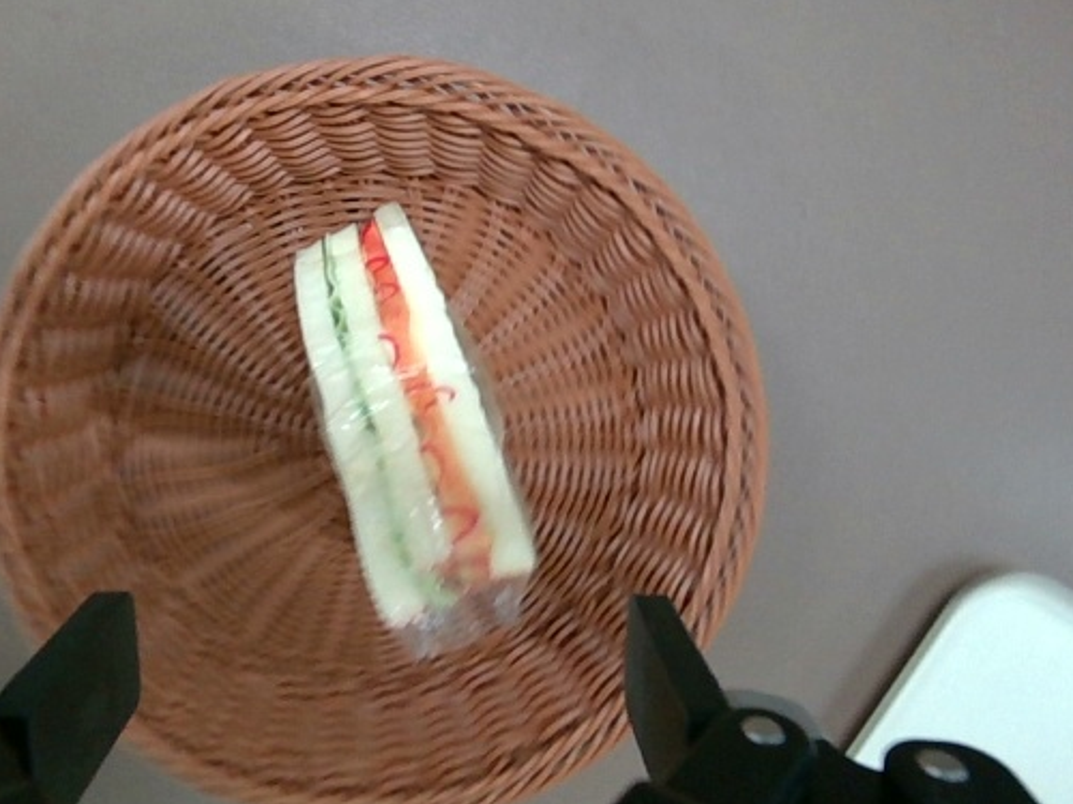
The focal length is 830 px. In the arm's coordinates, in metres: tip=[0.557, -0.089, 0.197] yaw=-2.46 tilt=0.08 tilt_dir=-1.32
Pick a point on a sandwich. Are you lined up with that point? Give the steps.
Sandwich: at (402, 427)
Going straight down, the gripper lands at: (398, 493)
Gap right in the image ≈ 0.001 m
Gap up in the image ≈ 0.017 m
Image right, in the arm's axes = (cos(yaw), sin(yaw)) = (cos(-2.46), sin(-2.46)) = (-0.777, -0.630)
Image up, in the arm's axes = (-sin(yaw), cos(yaw)) = (0.630, -0.777)
Move = gap right * image right + gap up * image up = 0.001 * (-0.777, -0.630) + 0.017 * (0.630, -0.777) = (0.010, -0.014) m
Target = tip + move = (0.557, -0.089) + (0.010, -0.014) = (0.567, -0.103) m
Distance to move = sqrt(0.010^2 + (-0.014)^2) = 0.017 m
Lined up (within 0.02 m)? 0.017 < 0.02, so yes
